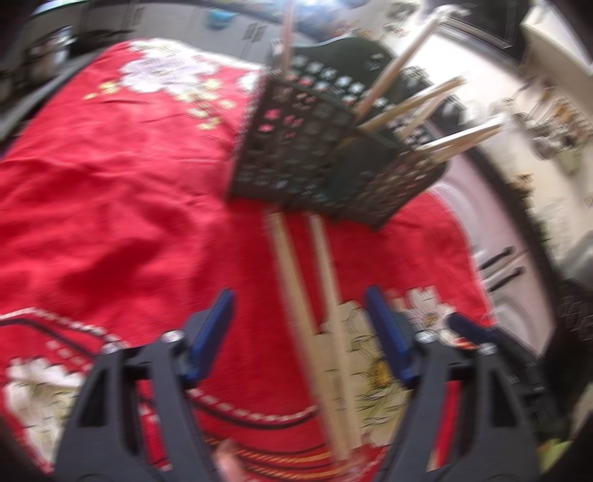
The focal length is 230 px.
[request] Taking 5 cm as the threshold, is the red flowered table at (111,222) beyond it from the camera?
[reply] yes
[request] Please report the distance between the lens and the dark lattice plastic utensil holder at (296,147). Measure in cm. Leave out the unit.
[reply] 15.1
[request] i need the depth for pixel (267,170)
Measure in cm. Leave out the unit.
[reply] 16.6
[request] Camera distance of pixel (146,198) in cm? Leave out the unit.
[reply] 13.4
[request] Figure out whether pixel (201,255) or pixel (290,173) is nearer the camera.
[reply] pixel (201,255)
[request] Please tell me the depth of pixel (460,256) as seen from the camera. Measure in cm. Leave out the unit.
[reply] 33.8
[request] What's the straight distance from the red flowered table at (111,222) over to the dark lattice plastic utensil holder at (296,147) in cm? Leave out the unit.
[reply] 13.7
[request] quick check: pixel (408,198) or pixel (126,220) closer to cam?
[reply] pixel (126,220)
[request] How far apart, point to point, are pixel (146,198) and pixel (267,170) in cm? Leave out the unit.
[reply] 9.2
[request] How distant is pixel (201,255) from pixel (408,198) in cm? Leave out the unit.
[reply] 19.6
